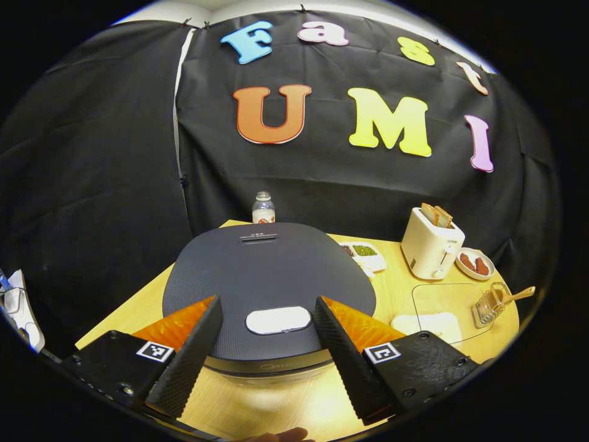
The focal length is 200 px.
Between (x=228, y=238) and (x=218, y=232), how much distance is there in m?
0.03

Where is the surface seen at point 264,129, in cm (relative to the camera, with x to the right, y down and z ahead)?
(-10.8, -39.4, 66.6)

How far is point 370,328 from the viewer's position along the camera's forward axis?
9.2cm

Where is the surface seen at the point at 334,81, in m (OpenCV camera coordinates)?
(0.171, -0.607, 0.560)

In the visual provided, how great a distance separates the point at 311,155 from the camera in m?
0.68

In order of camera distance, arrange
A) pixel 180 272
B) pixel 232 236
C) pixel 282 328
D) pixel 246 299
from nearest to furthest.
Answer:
pixel 282 328 < pixel 246 299 < pixel 180 272 < pixel 232 236

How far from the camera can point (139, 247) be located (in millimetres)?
621

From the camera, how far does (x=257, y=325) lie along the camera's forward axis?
0.395 ft

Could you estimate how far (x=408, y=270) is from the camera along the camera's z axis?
1.574 feet

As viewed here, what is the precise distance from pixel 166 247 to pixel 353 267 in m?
0.85

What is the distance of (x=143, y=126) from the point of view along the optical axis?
0.52 m

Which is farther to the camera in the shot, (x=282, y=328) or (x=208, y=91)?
(x=208, y=91)

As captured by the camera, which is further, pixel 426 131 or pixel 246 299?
pixel 426 131

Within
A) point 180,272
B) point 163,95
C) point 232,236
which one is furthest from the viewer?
point 163,95

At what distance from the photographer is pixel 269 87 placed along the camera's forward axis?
0.60m

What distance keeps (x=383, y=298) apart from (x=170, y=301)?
0.41m

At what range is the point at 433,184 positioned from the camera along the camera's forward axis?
24.43 inches

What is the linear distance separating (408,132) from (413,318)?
2.272 feet

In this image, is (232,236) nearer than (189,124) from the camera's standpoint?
Yes

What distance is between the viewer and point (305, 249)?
23.0cm

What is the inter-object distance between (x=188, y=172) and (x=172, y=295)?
79.4 cm

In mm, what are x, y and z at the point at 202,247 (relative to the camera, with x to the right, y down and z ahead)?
(-112, 37, 219)

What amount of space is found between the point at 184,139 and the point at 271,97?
428mm
